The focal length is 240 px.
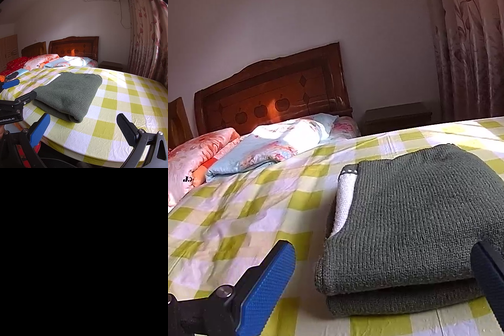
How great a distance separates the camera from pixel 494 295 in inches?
2.68

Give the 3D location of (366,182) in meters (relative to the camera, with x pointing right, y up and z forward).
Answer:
(0.039, -0.019, 0.302)

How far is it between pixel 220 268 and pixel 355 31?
1.858 m

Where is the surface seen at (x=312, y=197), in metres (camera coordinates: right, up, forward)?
(-0.043, -0.052, 0.416)

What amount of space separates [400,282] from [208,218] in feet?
1.407

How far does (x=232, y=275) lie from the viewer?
273 millimetres

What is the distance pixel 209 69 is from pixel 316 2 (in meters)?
1.149

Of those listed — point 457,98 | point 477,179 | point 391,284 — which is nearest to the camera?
point 391,284

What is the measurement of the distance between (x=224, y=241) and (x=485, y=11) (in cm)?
119.5

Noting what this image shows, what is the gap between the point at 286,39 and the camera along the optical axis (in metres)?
1.749

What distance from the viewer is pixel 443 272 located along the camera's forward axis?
161 millimetres

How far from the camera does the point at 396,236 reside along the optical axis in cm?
19.9

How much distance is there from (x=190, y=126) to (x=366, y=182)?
8.215ft

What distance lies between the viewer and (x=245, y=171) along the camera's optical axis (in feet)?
3.298

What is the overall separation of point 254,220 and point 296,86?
1629 mm

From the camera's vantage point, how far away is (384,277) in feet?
0.565

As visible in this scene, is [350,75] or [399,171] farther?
[350,75]

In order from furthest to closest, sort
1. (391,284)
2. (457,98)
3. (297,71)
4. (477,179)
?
(297,71) > (457,98) > (477,179) > (391,284)

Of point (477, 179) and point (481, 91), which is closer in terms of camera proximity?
point (477, 179)

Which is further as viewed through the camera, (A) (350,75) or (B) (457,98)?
(A) (350,75)

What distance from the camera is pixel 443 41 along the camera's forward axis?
132.7 centimetres

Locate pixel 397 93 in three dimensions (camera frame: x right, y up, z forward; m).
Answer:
(0.484, 0.611, 1.825)

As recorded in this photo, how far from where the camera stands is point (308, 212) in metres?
0.379
